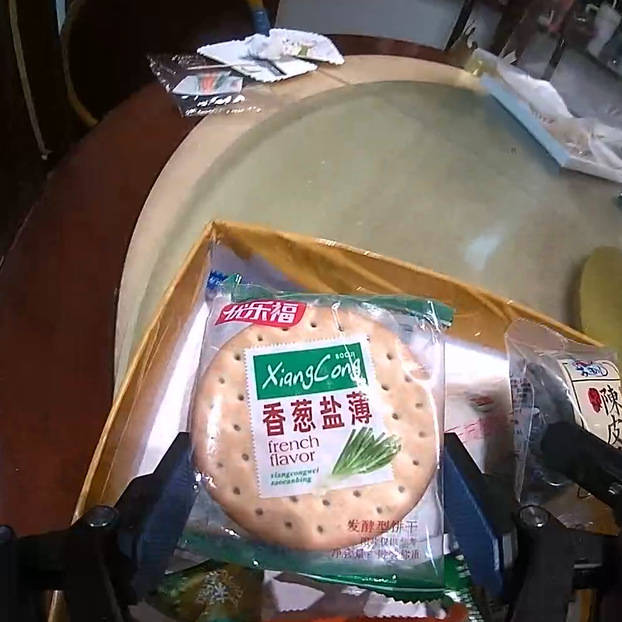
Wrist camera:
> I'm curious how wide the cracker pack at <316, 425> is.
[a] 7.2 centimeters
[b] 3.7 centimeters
a
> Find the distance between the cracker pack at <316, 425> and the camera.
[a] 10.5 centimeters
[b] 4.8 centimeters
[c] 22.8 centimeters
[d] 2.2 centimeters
a
